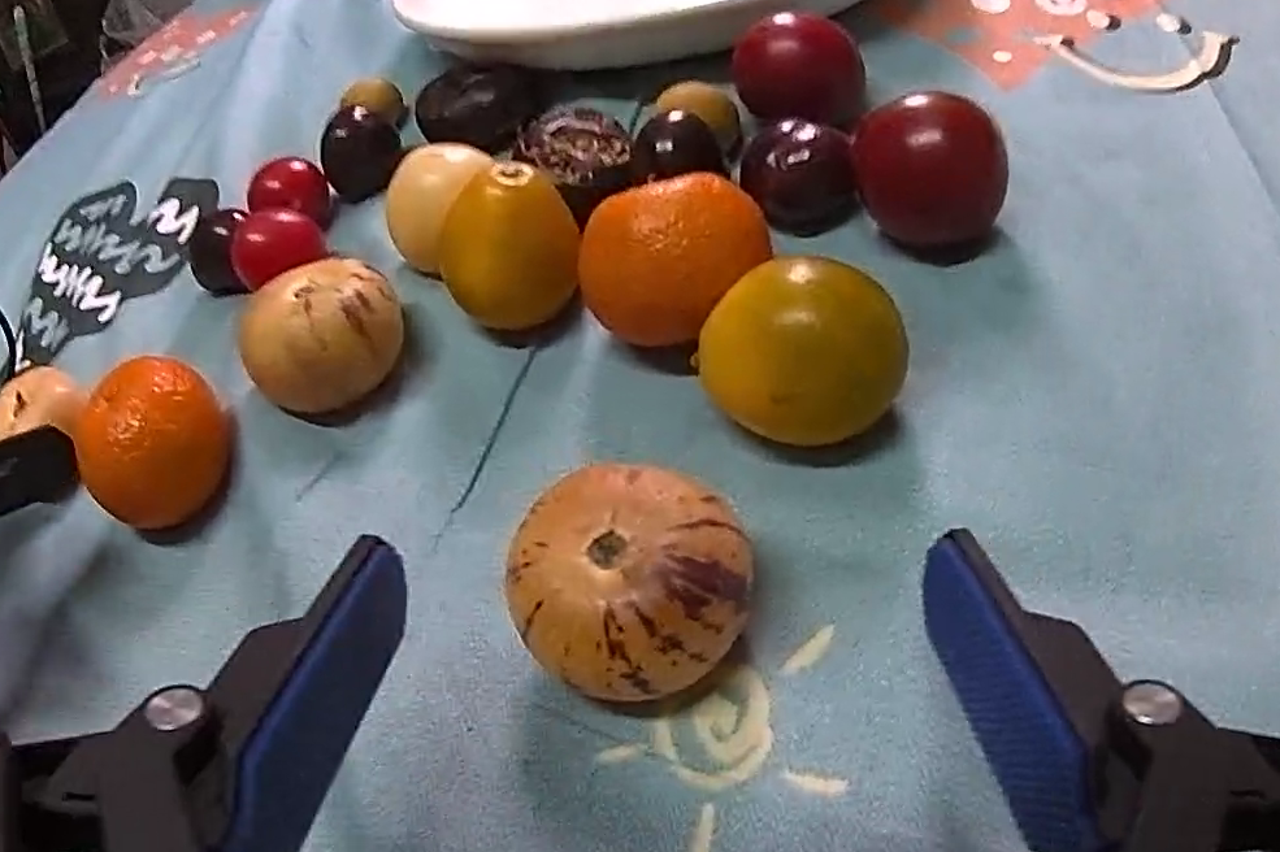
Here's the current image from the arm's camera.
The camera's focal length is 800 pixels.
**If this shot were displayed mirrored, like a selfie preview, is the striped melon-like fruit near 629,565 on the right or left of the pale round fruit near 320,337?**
Left

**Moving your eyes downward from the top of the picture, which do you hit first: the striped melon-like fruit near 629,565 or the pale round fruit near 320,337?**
The pale round fruit

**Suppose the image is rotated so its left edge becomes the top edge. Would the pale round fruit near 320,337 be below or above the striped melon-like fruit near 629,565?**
Above

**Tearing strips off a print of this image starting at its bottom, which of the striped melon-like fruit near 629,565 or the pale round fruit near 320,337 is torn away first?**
The striped melon-like fruit

